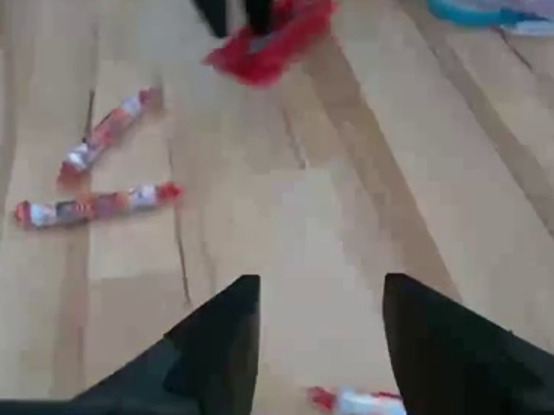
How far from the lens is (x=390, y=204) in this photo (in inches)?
10.83

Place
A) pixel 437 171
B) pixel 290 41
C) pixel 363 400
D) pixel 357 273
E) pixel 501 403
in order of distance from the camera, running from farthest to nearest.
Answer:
pixel 290 41 > pixel 437 171 > pixel 357 273 > pixel 363 400 > pixel 501 403

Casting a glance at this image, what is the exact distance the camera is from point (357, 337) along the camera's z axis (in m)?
0.224

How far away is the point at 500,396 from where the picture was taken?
0.200ft

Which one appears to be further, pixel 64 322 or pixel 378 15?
pixel 378 15

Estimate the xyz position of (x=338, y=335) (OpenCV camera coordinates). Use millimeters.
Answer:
(28, 59, 223)

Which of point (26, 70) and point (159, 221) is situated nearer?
point (159, 221)

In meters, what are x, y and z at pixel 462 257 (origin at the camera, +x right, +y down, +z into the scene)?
(0.097, 0.026, 0.254)

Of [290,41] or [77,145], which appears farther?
[290,41]

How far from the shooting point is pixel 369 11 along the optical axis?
1.330 ft

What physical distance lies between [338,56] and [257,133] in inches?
4.10

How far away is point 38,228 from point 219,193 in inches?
3.74

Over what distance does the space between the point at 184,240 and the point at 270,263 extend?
0.150ft

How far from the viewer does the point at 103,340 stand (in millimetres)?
217

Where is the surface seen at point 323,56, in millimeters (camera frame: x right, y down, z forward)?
(34, -111, 362)

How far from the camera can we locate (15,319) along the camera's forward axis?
0.722 ft

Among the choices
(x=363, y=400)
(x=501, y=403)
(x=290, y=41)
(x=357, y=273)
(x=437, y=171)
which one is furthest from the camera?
(x=290, y=41)

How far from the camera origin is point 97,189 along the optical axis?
0.887 feet

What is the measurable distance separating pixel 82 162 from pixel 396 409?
0.206m

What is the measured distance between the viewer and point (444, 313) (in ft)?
0.273

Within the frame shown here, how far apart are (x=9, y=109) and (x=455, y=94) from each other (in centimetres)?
29.4

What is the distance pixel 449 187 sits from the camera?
28.5 cm

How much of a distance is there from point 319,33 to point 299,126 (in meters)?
0.109
